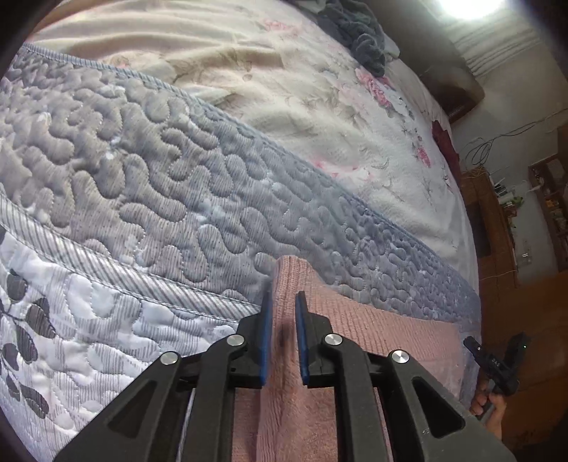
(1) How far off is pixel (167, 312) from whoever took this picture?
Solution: roughly 11.7cm
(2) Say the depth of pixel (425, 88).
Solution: roughly 79.8cm
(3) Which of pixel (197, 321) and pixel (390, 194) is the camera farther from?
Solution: pixel (390, 194)
